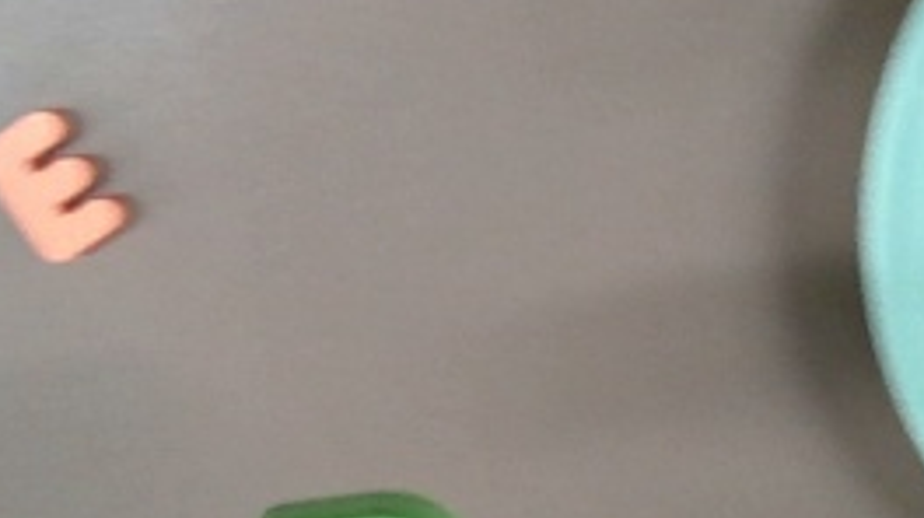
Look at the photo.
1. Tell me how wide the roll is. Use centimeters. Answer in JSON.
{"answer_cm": null}
2. Give me a length estimate for the orange letter. Use centimeters. Answer in JSON.
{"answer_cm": 3.4}
